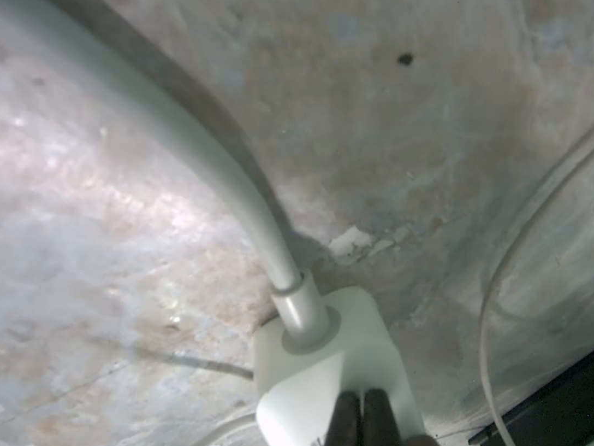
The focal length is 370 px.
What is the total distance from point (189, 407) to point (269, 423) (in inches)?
1.98

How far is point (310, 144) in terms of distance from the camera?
7.9cm

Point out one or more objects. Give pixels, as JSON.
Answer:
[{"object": "thick cord", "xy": [192, 131]}]

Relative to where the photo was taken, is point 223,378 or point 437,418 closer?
point 223,378

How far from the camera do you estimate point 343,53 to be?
67 millimetres

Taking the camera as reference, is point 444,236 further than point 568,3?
Yes

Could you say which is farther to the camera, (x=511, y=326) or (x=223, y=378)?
(x=511, y=326)

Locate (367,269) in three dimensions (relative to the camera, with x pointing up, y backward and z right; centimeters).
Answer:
(-1.3, -11.4, 2.3)

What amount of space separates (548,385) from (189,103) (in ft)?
1.090

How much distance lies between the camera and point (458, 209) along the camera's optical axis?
0.106 meters

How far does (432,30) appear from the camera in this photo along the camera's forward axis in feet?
0.222

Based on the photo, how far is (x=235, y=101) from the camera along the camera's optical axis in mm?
70

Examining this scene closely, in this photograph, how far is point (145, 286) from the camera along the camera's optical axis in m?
0.096

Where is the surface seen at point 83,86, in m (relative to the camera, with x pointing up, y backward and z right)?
(0.020, -0.061, -0.032)

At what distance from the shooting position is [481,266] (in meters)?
0.131

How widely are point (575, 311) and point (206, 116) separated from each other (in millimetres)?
225

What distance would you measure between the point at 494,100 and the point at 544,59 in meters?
0.015

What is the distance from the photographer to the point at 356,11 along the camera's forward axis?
0.063 meters
